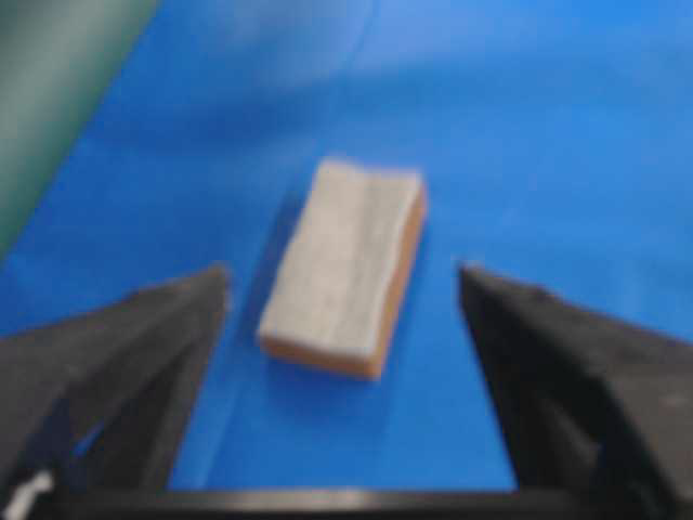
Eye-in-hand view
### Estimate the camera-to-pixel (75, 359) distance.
Roughly 0.101 metres from the viewpoint.

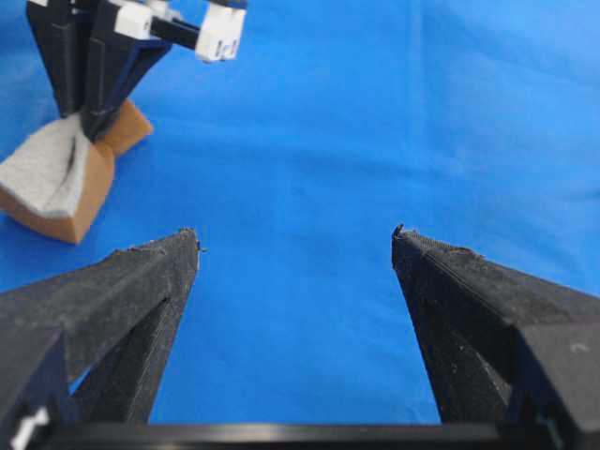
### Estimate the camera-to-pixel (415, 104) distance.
Roughly 0.447 metres from the viewpoint.

